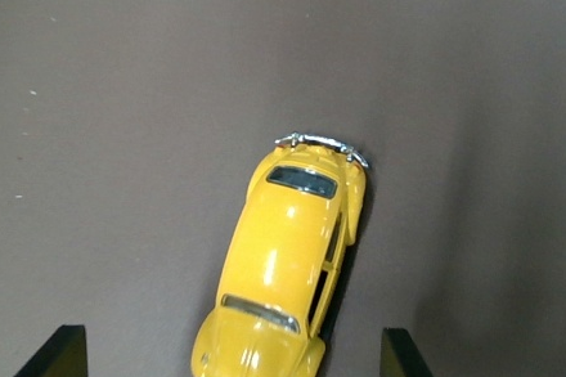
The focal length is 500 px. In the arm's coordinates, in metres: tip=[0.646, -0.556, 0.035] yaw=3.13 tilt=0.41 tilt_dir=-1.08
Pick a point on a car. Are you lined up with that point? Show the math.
Car: at (282, 279)
Going straight down, the gripper lands at: (240, 336)
Error right in the picture ≈ 0.015 m
Error up in the picture ≈ 0.019 m
Picture right, in the arm's axes = (cos(yaw), sin(yaw)) = (cos(3.13), sin(3.13)) = (-1.000, 0.012)
Picture up, in the arm's axes = (-sin(yaw), cos(yaw)) = (-0.012, -1.000)
Move = error right × picture right + error up × picture up = 0.015 × (-1.000, 0.012) + 0.019 × (-0.012, -1.000) = (-0.015, -0.019) m
New position = tip + move = (0.646, -0.556) + (-0.015, -0.019) = (0.631, -0.575) m
Distance to move = √((-0.015)² + (-0.019)²) = 0.024 m
Lined up (within 0.02 m)? 0.024 ≥ 0.02, so no
